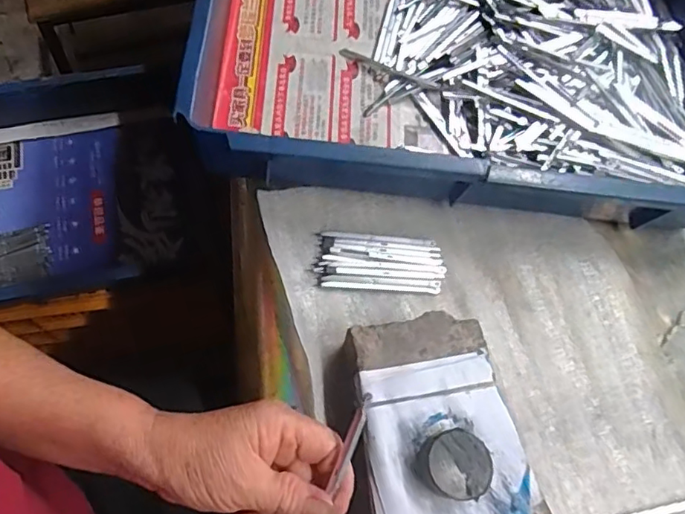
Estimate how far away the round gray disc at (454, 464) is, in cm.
34.0
